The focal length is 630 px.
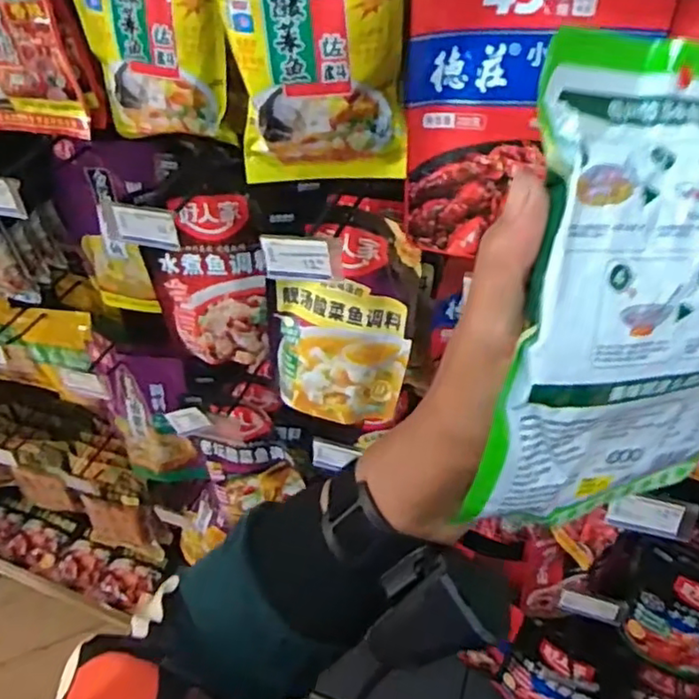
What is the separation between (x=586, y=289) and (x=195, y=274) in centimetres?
62.1

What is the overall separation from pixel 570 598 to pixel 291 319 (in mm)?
509

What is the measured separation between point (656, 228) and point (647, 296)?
25 millimetres

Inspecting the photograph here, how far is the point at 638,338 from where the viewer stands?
0.245 meters

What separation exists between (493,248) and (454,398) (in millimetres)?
66

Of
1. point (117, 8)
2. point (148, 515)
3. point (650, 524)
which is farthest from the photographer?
point (148, 515)

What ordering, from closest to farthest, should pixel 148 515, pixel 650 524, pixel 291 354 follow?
pixel 650 524
pixel 291 354
pixel 148 515

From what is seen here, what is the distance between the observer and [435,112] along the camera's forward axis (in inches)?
19.19

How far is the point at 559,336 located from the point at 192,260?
61.1 cm

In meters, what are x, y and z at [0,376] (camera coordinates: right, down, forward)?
(-0.709, 0.055, 1.290)

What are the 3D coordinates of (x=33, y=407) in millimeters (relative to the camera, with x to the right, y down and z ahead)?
(-675, 122, 1359)

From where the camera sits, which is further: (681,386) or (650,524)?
(650,524)

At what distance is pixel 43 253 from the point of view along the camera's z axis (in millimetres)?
942

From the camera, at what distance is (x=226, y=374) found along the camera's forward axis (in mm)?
918

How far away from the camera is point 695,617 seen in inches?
35.78

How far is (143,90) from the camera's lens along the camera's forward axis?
0.632 metres

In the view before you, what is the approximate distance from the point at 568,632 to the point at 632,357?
0.939 meters

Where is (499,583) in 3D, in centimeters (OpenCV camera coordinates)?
(23.8, 37.1, 103.5)

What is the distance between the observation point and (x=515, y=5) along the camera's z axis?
0.441 m

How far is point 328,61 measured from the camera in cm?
51.8

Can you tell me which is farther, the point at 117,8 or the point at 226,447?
the point at 226,447

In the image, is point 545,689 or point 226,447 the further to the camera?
point 545,689

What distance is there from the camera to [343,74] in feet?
1.724
